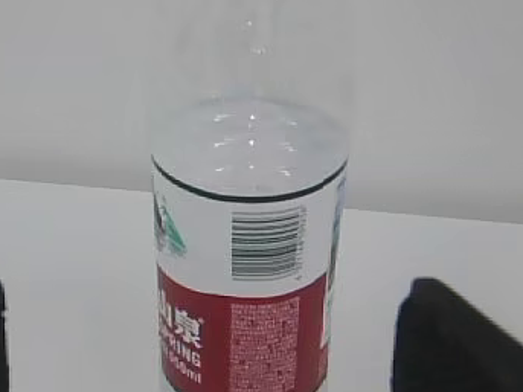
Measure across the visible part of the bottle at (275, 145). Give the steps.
Physical span ~ 6.0 cm
Edge pixels: (151, 145), (348, 145)
Span in the image = 348 - 151 = 197 px
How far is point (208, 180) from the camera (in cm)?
21.6
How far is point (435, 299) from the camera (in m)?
0.107
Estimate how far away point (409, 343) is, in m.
0.112
